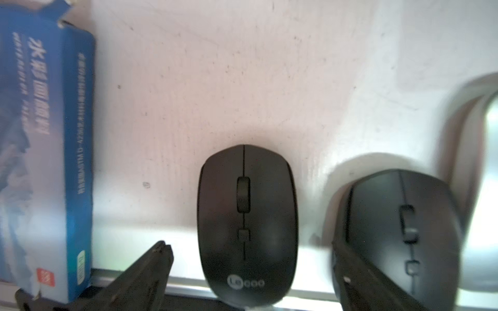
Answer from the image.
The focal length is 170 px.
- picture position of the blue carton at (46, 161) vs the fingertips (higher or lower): higher
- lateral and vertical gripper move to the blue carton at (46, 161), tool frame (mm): 123 to the left and 36 up
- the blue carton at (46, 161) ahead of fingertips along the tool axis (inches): 1.2
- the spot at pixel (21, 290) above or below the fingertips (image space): below
